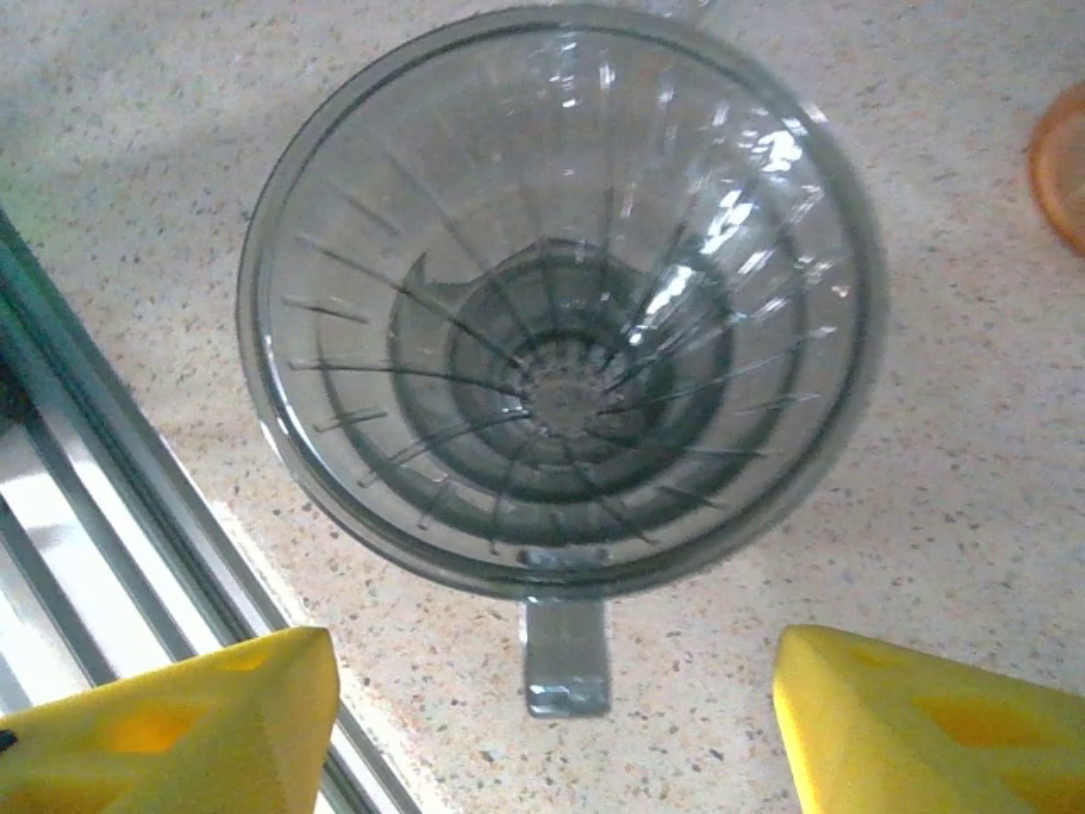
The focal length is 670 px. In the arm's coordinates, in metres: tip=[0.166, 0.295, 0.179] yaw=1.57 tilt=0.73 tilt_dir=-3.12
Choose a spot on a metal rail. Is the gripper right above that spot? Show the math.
Metal rail: at (119, 509)
Spot straight below the gripper: (556, 653)
Error right in the image ≈ -0.185 m
Error up in the image ≈ 0.045 m
Image right, in the arm's axes = (cos(yaw), sin(yaw)) = (cos(1.57), sin(1.57)) = (0.001, 1.000)
Image up, in the arm's axes = (-sin(yaw), cos(yaw)) = (-1.000, 0.001)
Move = error right * image right + error up * image up = -0.185 * (0.001, 1.000) + 0.045 * (-1.000, 0.001) = (-0.045, -0.185) m
Target = tip + move = (0.166, 0.295) + (-0.045, -0.185) = (0.121, 0.110) m
Length of the move = sqrt((-0.045)^2 + (-0.185)^2) = 0.190 m
Lined up (within 0.02 m)? 0.190 >= 0.02, so no
